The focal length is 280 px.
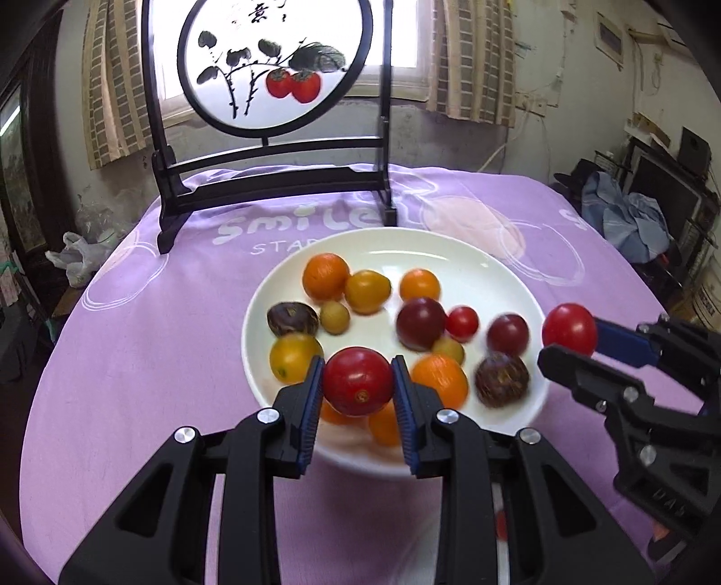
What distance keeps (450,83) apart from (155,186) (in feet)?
3.763

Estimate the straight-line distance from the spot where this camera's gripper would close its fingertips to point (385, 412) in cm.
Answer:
4.0

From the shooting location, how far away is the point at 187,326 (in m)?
0.236

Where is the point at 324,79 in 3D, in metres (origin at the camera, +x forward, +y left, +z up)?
(0.258, 0.039, 0.262)

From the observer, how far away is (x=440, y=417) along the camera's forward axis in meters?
0.075

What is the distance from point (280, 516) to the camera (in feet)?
0.427

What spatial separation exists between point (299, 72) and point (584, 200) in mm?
1078

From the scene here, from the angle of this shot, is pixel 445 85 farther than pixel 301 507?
Yes

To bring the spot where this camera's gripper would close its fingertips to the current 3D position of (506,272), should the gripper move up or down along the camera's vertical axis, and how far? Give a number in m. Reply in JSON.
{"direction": "up", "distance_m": 0.059}

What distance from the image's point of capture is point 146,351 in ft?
0.686

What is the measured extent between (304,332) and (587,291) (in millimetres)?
353

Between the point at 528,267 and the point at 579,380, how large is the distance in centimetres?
27.1

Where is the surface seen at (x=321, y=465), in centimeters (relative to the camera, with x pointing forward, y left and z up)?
(15.9, 2.4, -11.2)

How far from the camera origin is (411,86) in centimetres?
76.0

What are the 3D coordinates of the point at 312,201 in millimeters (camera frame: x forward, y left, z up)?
(414, 69, 149)

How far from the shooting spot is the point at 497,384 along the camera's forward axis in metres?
0.167

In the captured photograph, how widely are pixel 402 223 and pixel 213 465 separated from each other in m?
0.364

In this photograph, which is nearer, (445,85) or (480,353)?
(480,353)

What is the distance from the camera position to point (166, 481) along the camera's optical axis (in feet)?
0.158

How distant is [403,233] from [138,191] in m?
1.172

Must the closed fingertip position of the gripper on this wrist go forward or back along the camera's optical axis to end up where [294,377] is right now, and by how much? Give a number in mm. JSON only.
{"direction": "forward", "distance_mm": 42}

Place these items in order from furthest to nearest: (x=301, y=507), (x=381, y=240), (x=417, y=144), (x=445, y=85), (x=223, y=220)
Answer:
1. (x=417, y=144)
2. (x=445, y=85)
3. (x=223, y=220)
4. (x=381, y=240)
5. (x=301, y=507)

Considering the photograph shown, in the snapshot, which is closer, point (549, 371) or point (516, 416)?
point (549, 371)

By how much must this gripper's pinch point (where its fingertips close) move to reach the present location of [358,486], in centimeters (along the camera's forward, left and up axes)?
(1.8, -0.1, -8.8)

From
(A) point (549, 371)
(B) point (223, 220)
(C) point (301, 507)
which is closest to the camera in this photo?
(A) point (549, 371)

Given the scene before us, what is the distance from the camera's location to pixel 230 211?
0.399 m

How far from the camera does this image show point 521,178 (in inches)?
20.33
